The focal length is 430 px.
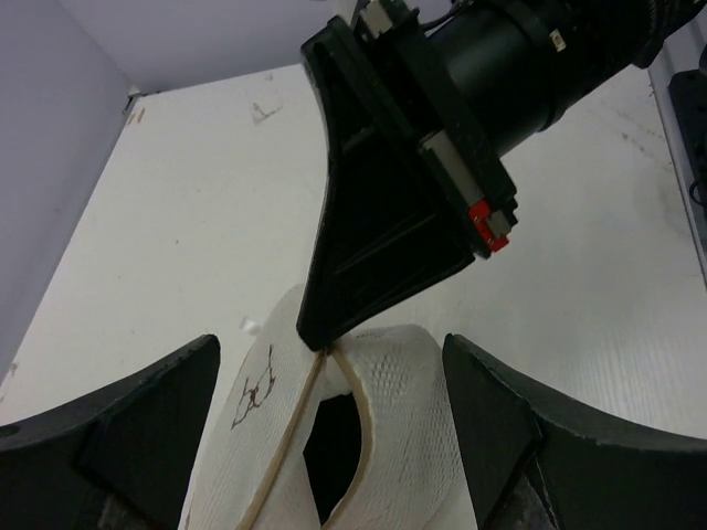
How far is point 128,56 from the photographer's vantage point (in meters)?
0.691

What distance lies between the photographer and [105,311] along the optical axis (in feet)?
1.631

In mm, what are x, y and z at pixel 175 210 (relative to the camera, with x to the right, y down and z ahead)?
(-235, -74, 543)

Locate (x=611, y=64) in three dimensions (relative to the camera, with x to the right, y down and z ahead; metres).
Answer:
(0.094, -0.076, 0.159)

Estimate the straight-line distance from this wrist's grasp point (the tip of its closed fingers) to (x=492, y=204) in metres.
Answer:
0.072

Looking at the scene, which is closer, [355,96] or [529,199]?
[355,96]

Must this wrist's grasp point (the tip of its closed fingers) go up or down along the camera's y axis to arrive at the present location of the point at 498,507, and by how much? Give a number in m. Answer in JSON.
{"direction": "down", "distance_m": 0.029}

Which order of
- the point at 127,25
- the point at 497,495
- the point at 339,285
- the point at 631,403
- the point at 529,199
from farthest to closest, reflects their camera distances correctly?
the point at 127,25 → the point at 529,199 → the point at 631,403 → the point at 339,285 → the point at 497,495

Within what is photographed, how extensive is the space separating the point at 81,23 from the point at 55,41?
0.058 meters

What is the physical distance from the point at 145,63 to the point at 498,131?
28.75 inches

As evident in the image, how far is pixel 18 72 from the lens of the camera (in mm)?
565

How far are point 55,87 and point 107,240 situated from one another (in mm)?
254

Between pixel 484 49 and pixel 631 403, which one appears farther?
pixel 631 403

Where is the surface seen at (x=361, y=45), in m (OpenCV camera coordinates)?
(0.000, -0.075, 0.143)

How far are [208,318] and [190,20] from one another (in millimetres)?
457

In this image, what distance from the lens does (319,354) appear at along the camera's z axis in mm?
197

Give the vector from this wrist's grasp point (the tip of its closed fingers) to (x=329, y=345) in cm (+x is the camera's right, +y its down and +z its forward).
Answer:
(-0.6, 1.1, 5.0)

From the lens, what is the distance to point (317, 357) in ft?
0.645

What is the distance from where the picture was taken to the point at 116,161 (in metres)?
0.634

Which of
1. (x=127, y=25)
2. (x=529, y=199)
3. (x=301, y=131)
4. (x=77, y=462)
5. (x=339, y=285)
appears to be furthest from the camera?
(x=127, y=25)

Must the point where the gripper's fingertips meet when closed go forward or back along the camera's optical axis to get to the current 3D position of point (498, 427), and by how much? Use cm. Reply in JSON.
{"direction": "back", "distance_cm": 5.3}

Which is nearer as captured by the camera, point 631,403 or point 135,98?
point 631,403

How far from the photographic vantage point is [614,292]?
13.23 inches

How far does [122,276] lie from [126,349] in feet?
0.331

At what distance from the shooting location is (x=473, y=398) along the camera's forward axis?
0.114 metres

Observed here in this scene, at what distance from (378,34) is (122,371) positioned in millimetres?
446

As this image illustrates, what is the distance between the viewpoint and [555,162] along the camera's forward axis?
0.406 metres
